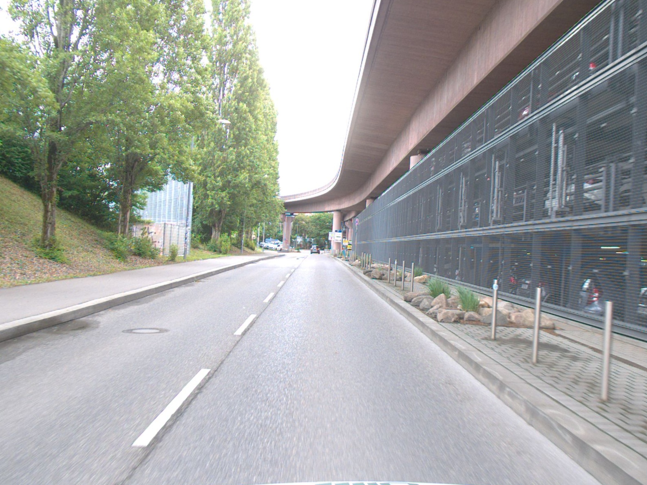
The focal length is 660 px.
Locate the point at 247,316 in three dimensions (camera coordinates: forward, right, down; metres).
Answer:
(13.78, -1.59, 1.47)

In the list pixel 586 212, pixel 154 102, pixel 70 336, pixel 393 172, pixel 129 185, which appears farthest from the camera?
pixel 393 172

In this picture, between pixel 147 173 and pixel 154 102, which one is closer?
pixel 154 102

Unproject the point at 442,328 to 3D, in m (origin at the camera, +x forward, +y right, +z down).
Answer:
(11.29, 2.05, 1.41)

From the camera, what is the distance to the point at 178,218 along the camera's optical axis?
49.4 metres

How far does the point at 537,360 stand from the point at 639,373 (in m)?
1.19

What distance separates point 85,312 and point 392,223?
123 ft

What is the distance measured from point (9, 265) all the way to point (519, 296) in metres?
15.6

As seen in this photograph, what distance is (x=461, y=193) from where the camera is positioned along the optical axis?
81.7ft

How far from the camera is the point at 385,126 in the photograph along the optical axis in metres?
50.4

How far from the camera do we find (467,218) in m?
24.1

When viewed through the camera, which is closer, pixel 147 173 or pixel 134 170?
pixel 134 170

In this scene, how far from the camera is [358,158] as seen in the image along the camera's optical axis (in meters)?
72.1

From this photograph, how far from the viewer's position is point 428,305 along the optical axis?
14568 millimetres

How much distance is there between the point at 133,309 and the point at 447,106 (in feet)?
72.7

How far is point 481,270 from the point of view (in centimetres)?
2117

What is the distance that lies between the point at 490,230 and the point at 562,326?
7.57 m

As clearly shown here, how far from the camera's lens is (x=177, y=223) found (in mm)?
49523

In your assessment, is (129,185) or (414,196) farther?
(414,196)

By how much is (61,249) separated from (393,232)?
27.5 metres

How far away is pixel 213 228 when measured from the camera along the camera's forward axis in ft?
212

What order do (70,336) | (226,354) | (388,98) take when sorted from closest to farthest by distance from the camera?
1. (226,354)
2. (70,336)
3. (388,98)

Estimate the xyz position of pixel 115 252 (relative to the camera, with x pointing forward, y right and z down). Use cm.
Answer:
(3300, -1039, 50)
